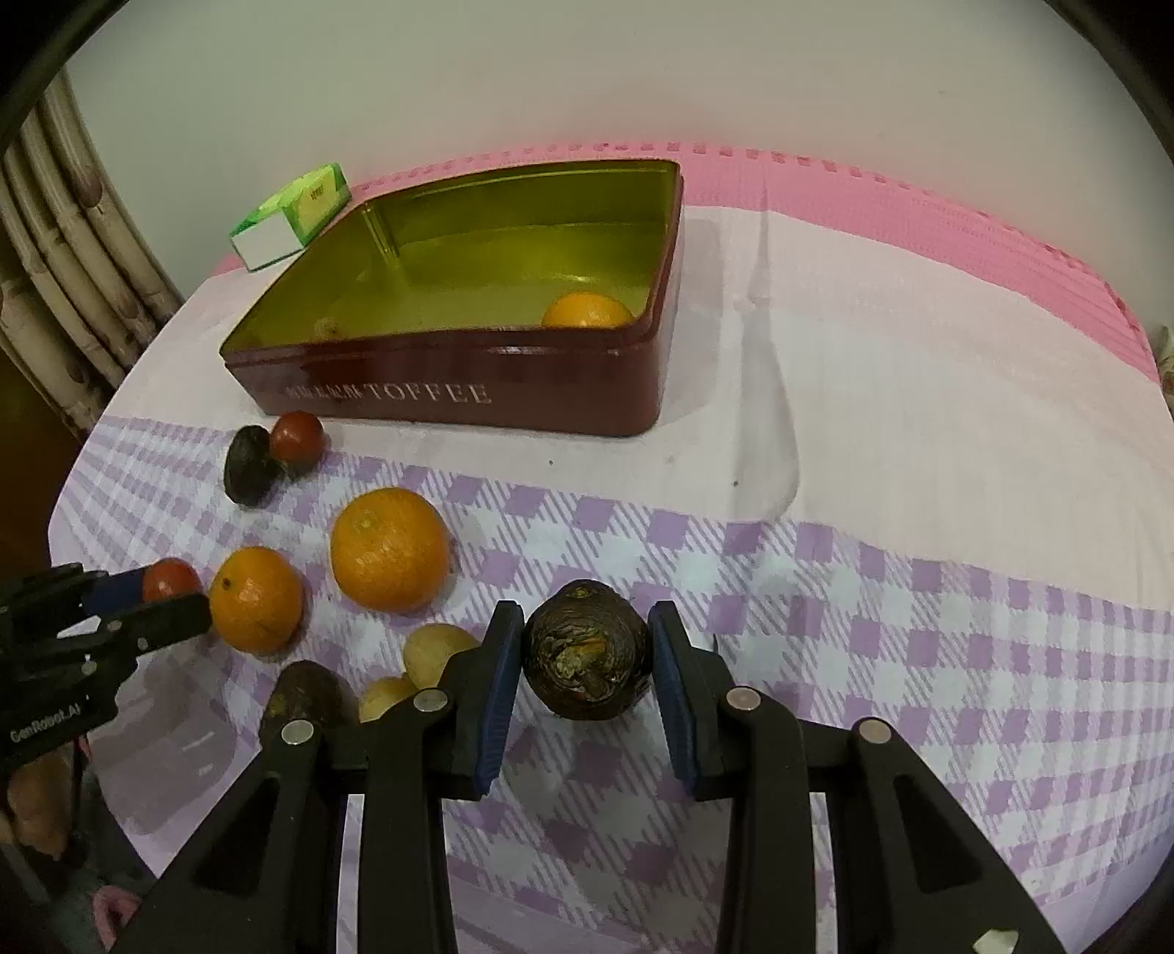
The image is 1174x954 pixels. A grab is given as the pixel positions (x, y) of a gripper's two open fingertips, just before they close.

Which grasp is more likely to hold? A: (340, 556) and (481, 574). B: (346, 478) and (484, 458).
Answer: A

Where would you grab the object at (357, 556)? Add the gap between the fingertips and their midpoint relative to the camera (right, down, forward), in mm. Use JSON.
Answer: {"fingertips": [[351, 635], [459, 493]], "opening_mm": 64, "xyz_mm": [-62, 23, 148]}

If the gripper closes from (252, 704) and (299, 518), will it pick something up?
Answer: Yes

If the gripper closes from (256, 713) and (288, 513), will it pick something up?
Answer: Yes

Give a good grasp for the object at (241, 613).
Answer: [[247, 682], [299, 536]]

